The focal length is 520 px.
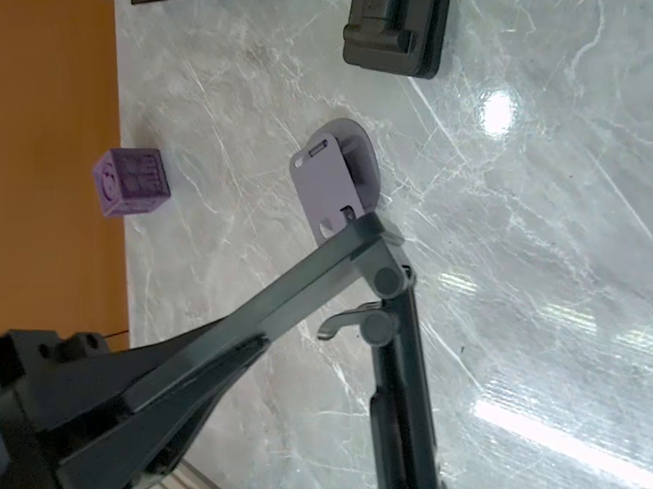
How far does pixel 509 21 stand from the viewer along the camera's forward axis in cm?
30.7

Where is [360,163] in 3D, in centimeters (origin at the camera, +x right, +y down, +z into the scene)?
(2.8, -6.0, 40.6)

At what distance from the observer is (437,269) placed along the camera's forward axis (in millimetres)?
368

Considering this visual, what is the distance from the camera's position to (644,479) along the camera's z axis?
0.931ft

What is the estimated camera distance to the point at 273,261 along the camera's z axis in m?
0.50

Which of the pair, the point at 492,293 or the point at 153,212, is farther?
the point at 153,212

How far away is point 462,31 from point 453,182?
0.308 ft

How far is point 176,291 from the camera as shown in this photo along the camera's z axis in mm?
637

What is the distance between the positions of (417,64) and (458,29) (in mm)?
36

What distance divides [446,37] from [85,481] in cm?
30.4

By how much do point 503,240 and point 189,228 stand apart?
1.252 ft

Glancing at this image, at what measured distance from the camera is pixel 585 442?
12.05 inches

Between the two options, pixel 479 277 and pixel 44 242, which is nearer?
pixel 479 277

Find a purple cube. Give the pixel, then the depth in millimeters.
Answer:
(130, 182), 590 millimeters

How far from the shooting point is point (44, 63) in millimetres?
682

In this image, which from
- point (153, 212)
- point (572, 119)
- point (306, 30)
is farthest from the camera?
point (153, 212)

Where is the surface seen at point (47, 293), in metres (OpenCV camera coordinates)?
(-0.367, 0.060, 0.743)

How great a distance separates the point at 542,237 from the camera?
1.015 feet
